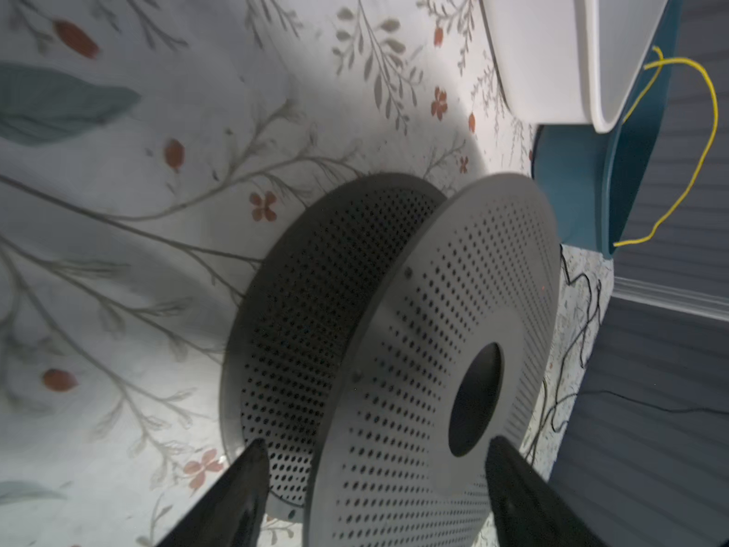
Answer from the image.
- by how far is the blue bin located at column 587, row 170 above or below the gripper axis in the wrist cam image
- Up 4.7 cm.
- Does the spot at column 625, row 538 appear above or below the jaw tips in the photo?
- Below.
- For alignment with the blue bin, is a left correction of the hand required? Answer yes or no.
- No.
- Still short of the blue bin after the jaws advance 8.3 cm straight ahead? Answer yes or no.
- Yes.
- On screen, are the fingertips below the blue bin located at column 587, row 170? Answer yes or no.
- Yes.
